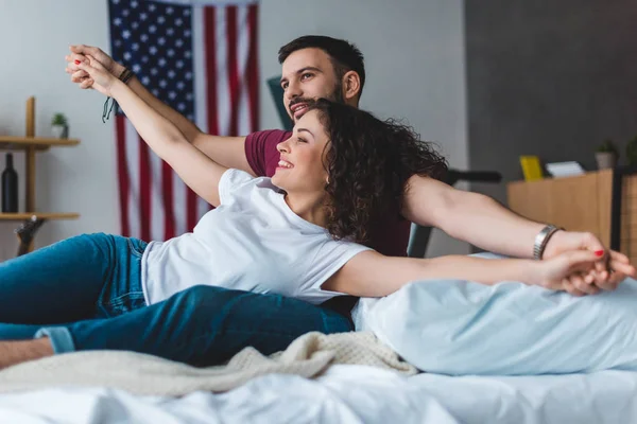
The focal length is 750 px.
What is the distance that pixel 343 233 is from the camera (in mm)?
1548

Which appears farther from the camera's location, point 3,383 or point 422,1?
point 422,1

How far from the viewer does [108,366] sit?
102 centimetres

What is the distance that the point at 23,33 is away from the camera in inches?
173

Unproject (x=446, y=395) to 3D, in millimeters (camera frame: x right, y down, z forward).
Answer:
(186, 267, 1083)

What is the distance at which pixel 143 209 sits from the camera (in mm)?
4594

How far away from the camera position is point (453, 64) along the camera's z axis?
551 cm

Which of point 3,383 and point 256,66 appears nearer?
point 3,383

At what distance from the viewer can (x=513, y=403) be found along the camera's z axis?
1099 millimetres

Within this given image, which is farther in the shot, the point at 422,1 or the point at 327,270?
the point at 422,1

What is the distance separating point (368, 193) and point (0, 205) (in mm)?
3147

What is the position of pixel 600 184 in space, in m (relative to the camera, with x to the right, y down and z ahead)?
(1.61, -0.16, 4.27)

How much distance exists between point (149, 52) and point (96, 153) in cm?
69

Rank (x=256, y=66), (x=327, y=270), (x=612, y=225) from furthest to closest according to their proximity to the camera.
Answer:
(x=256, y=66) → (x=612, y=225) → (x=327, y=270)

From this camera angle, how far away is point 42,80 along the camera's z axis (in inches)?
174

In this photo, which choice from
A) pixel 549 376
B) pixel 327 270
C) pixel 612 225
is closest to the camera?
pixel 549 376

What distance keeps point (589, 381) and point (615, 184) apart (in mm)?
3217

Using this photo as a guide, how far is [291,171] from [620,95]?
13.5 feet

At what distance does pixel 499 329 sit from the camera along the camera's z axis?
1.22 m

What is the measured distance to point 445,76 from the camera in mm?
5480

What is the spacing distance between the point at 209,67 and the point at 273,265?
3.52 meters

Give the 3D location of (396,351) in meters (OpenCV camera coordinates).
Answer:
(0.13, 0.23, 1.26)

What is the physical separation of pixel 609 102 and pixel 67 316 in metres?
4.46
